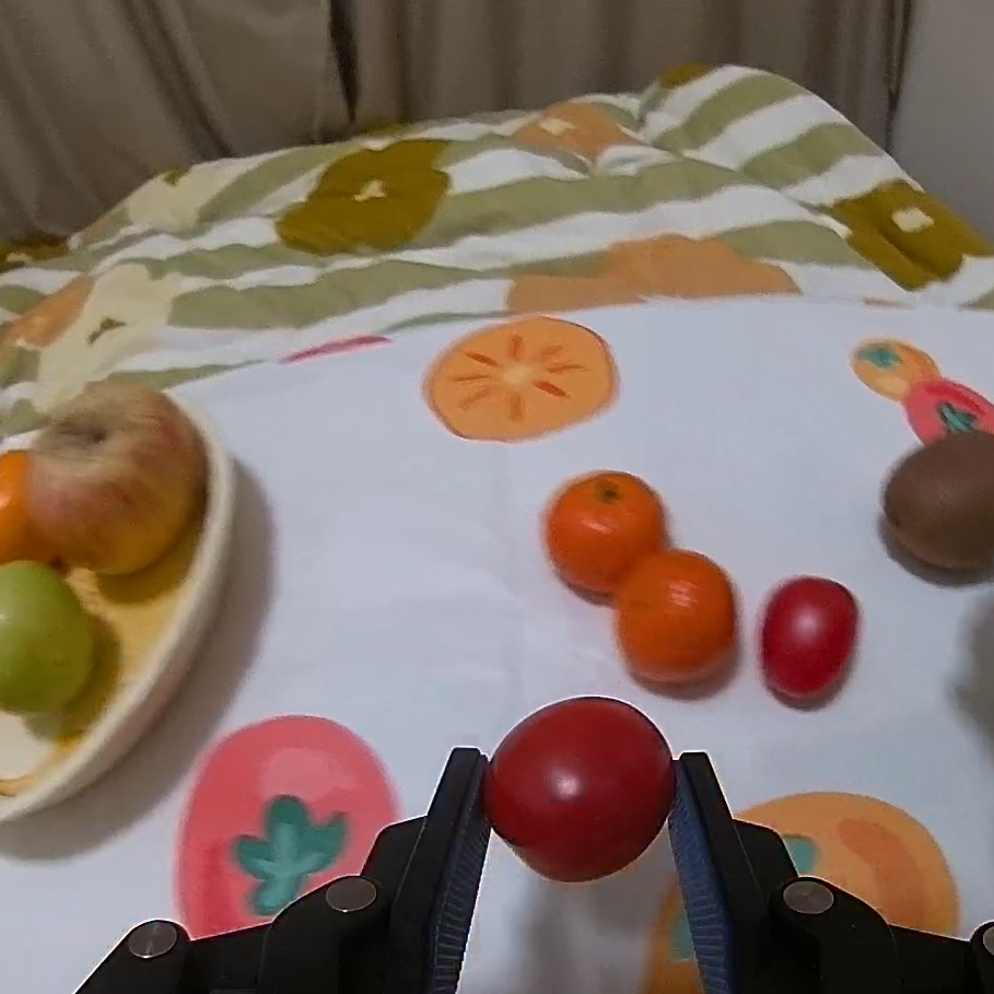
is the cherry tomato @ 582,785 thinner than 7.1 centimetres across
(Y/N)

Y

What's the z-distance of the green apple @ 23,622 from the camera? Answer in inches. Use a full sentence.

Looking through the camera, the green apple @ 23,622 is about 6.5 inches away.

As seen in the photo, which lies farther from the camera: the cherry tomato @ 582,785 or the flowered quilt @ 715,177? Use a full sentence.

Between the cherry tomato @ 582,785 and the flowered quilt @ 715,177, the greater distance from the camera belongs to the flowered quilt.

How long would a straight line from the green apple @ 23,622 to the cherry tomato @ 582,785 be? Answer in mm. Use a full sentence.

The segment joining the green apple @ 23,622 and the cherry tomato @ 582,785 has a length of 194 millimetres.

